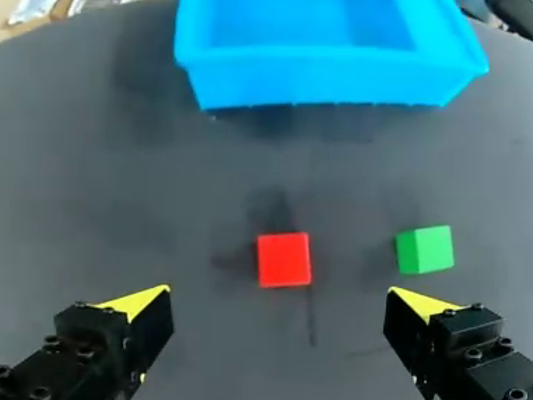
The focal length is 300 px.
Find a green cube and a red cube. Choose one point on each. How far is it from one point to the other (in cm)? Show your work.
Green cube: at (423, 249), depth ≈ 17.6 cm
Red cube: at (283, 253), depth ≈ 17.0 cm
Difference across the image ≈ 9.3 cm
Depth difference = 17.6 - 17.0 = 0.6 cm
Total distance = √(difference across the image² + depth difference²) = √(9.3² + 0.6²) = 9.3 cm
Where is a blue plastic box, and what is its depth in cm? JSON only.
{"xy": [295, 16], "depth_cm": 25.5}
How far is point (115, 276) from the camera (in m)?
0.18
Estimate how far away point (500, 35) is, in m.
0.30
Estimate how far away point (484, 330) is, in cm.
5.7
